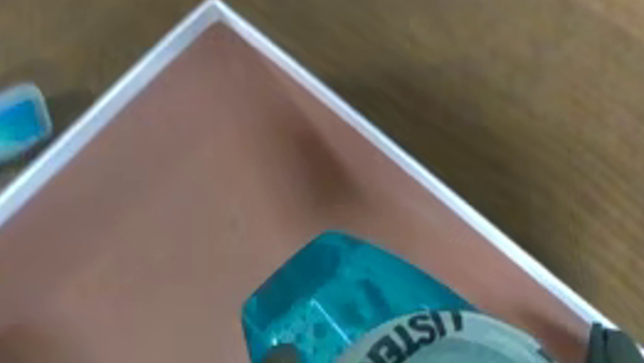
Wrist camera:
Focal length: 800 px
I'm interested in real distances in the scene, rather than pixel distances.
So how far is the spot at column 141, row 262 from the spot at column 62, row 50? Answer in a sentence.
The distance is about 10.3 cm.
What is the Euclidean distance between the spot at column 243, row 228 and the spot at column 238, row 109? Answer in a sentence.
It's about 5.0 cm.
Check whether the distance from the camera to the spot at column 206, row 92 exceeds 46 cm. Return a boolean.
False
